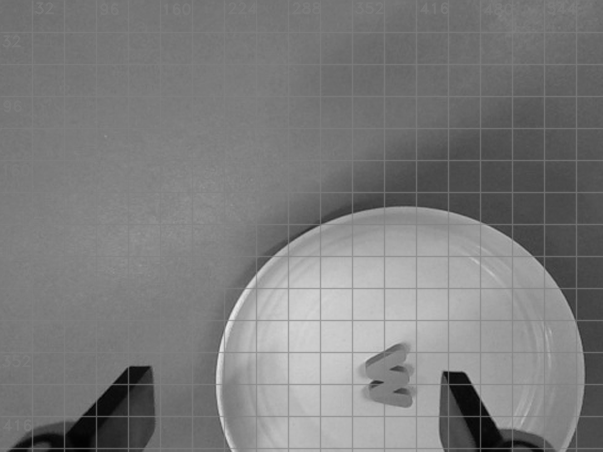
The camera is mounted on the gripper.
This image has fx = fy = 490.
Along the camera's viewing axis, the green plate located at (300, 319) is 28 cm out.
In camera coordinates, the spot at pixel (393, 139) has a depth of 27 cm.
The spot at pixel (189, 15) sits 26 cm from the camera.
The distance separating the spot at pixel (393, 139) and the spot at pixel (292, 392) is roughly 16 cm.
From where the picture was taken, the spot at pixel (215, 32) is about 26 cm away.
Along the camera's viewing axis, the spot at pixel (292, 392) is 29 cm out.
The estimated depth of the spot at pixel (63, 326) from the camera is 30 cm.
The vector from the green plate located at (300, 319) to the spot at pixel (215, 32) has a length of 17 cm.
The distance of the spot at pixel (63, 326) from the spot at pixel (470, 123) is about 26 cm.
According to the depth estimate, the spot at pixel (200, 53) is 27 cm from the camera.
